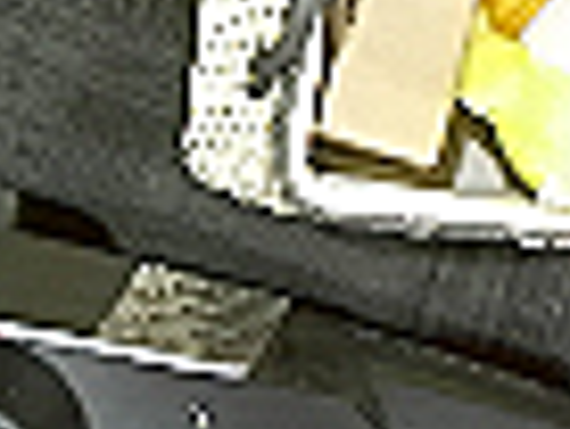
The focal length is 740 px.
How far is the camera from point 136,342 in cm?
27.6

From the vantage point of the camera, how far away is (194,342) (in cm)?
30.0

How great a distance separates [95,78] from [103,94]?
1.2cm

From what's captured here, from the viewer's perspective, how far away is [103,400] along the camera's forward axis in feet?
0.88

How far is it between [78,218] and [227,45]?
15.6 cm

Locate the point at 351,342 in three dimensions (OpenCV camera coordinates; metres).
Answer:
(0.035, 0.067, 0.391)

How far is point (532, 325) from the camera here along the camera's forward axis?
684mm

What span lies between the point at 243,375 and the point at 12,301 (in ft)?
0.30

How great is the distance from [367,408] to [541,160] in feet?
0.70

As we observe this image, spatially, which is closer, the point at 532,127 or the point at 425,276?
the point at 532,127

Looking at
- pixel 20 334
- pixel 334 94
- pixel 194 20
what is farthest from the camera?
pixel 194 20

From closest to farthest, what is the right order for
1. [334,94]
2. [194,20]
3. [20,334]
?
[20,334] → [334,94] → [194,20]

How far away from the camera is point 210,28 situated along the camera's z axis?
19.53 inches

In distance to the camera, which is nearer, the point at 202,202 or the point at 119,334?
the point at 119,334

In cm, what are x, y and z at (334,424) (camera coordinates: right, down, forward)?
(2.0, 8.6, 30.6)

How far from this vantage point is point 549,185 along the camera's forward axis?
1.520 feet

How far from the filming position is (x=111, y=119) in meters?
0.51

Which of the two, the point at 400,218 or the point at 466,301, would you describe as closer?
the point at 400,218

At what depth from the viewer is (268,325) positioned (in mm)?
364

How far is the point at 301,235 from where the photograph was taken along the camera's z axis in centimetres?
57.8

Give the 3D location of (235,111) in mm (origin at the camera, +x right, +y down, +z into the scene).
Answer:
(-30, -63, 450)

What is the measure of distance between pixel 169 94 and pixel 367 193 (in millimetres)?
187

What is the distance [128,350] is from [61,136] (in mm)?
268
